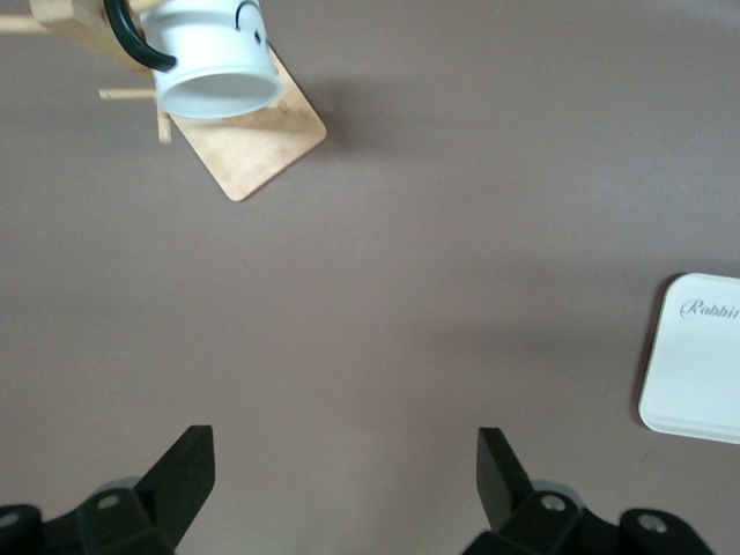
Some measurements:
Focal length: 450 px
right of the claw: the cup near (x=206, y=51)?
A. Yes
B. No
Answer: B
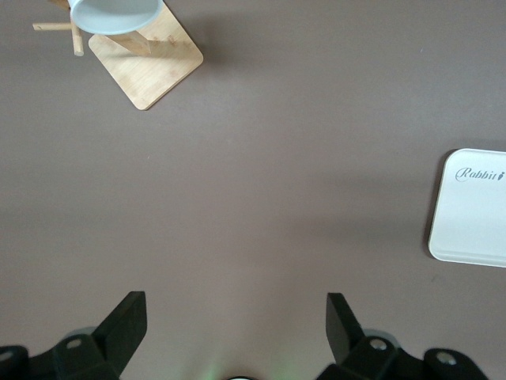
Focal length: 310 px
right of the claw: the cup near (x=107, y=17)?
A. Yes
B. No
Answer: B
